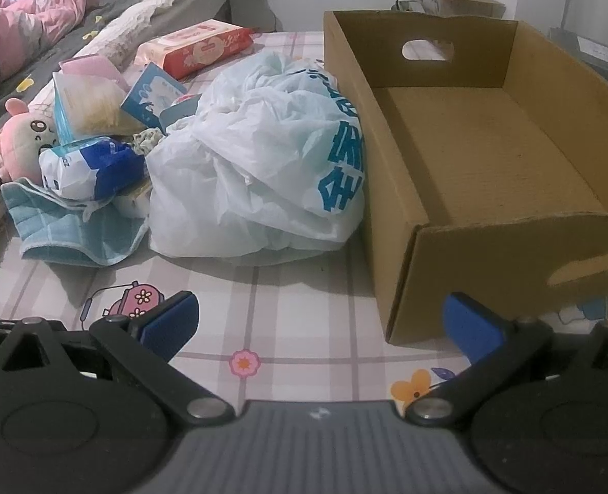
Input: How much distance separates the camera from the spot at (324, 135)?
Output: Looks like 21.7 centimeters.
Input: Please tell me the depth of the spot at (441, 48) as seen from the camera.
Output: 42.1 centimeters from the camera.
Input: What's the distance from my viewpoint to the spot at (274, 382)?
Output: 23.8 centimeters from the camera.
